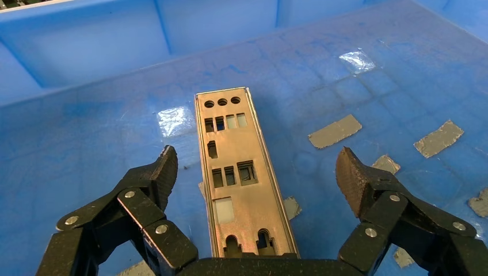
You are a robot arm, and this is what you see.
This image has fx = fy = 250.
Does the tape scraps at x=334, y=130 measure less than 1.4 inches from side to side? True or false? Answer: True.
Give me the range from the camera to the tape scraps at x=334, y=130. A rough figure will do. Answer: 8 inches.
